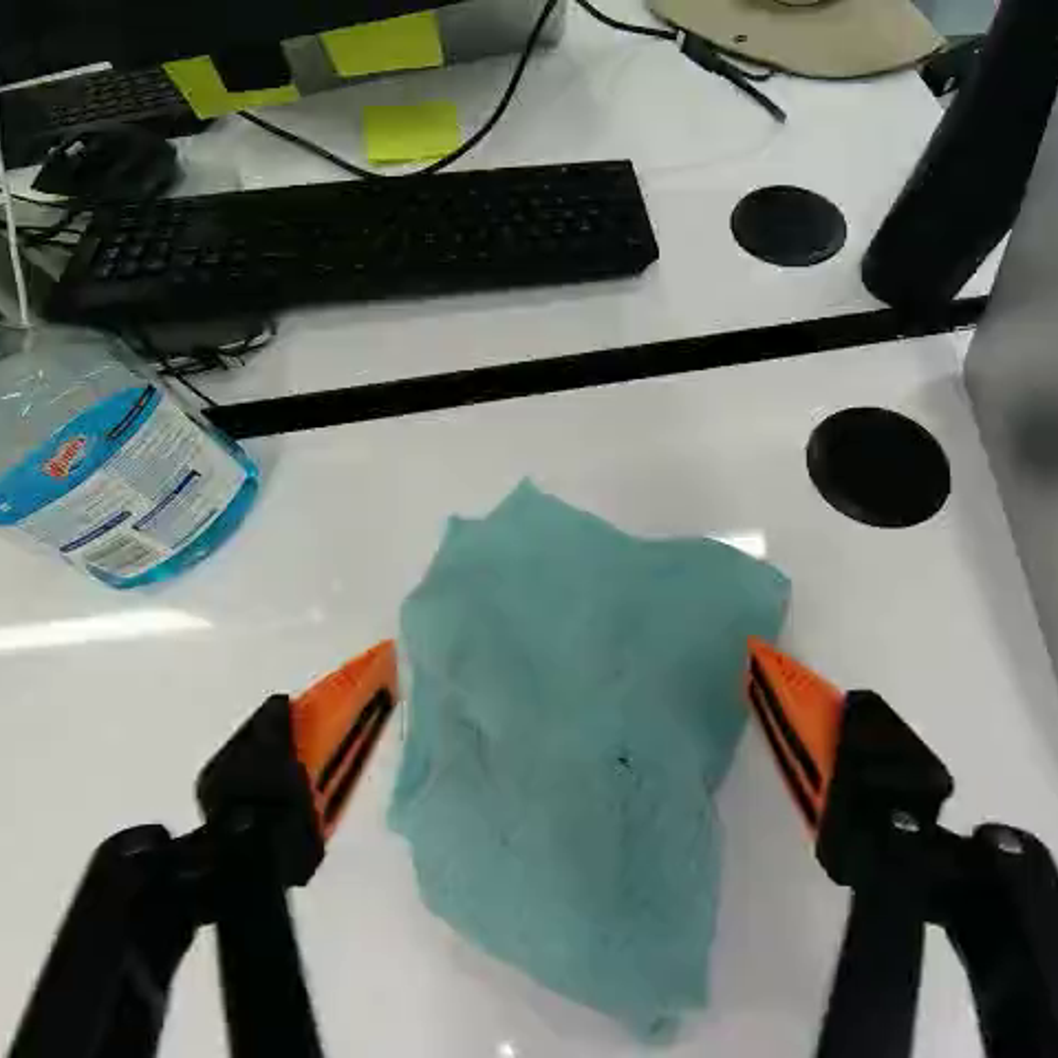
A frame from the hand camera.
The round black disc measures 0.09 m across.
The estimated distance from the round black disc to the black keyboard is 0.39 m.
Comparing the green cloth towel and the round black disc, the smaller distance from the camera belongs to the green cloth towel.
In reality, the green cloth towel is 0.16 m wide.
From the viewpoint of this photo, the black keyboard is 0.39 m away.
